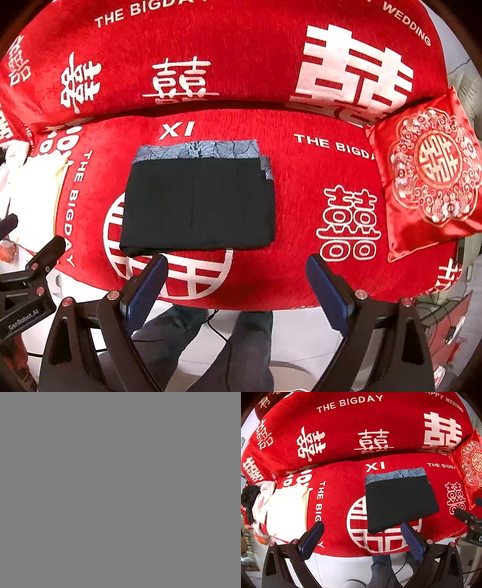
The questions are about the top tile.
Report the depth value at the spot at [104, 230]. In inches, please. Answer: Approximately 13.6 in
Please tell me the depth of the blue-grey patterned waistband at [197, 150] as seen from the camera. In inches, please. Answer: Approximately 12.2 in
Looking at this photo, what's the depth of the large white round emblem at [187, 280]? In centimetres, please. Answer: Approximately 33.1 cm
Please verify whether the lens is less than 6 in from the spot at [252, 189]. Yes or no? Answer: No
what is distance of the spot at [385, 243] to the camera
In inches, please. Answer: Approximately 13.2 in
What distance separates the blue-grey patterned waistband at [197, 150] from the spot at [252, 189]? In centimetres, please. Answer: Approximately 11.8 cm
